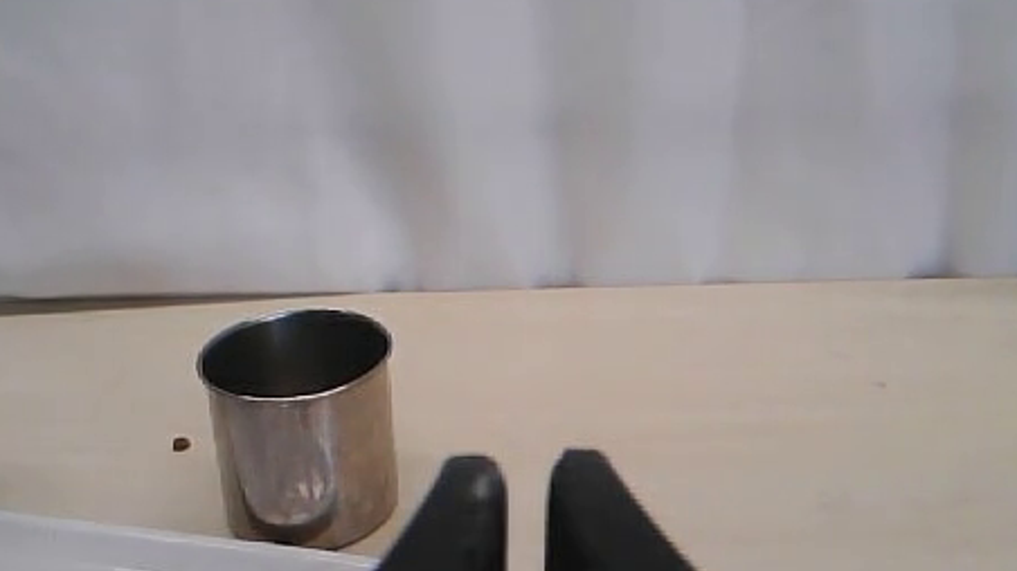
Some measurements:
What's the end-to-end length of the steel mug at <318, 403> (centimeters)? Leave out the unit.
10.9
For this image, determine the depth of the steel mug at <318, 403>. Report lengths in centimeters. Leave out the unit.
44.9
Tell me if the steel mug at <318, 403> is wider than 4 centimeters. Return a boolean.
True
